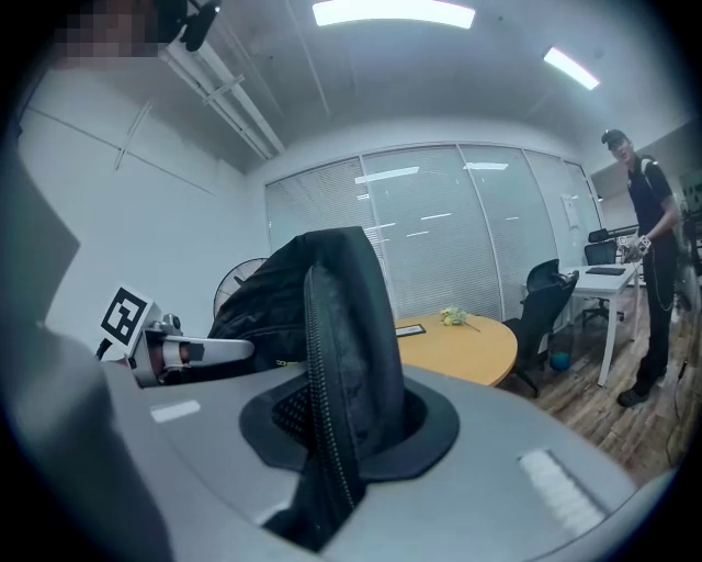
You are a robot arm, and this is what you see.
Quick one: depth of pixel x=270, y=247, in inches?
62.8 in
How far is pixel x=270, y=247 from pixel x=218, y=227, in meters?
0.540 m
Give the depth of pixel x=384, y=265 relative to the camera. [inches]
57.9 in
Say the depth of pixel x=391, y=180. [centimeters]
145.9 cm
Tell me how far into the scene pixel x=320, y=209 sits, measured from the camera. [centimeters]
153.6 cm
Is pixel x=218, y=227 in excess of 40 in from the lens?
yes
